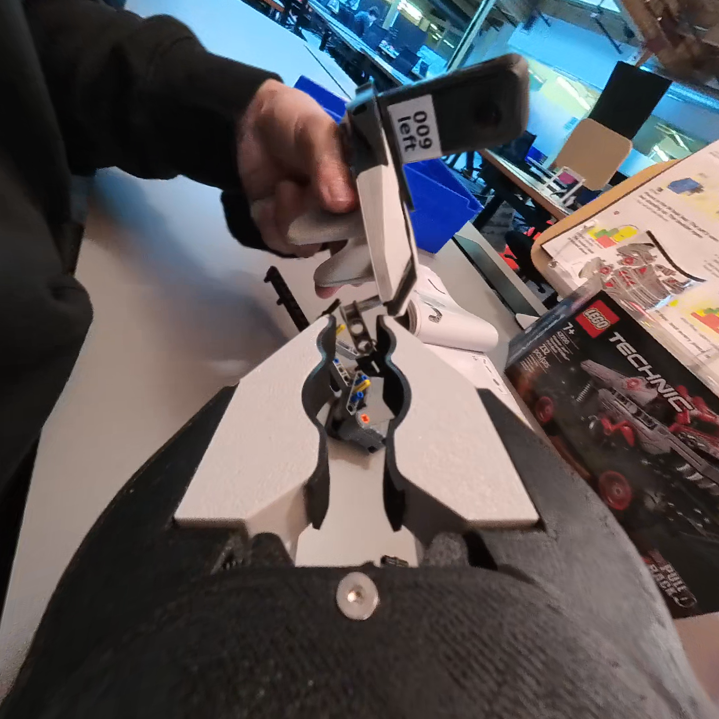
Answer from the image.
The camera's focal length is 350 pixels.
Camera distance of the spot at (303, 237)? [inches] Approximately 6.8 inches
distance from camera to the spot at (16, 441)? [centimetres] Approximately 14.3 centimetres
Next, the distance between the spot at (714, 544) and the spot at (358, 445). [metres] Approximately 0.295 metres
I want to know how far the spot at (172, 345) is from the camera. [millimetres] Approximately 234 millimetres
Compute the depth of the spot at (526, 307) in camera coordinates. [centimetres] Approximately 66.1 centimetres
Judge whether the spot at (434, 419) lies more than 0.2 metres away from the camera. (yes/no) No
